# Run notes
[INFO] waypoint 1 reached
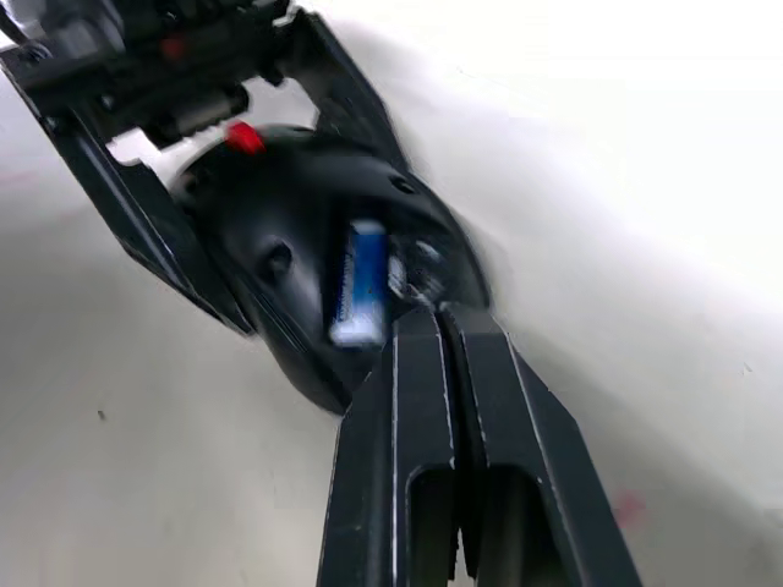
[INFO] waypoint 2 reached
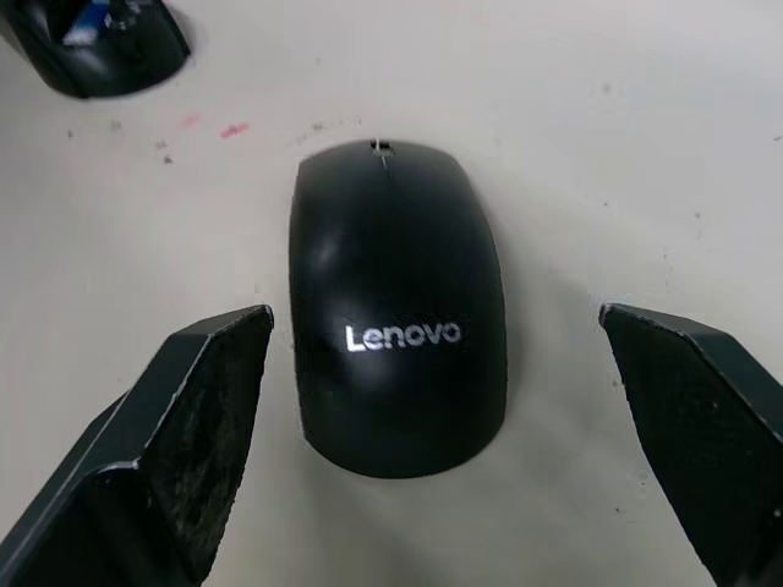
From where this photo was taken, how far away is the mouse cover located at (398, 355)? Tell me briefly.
Close to 10.5 cm.
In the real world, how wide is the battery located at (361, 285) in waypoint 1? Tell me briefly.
Somewhere near 1.0 cm.
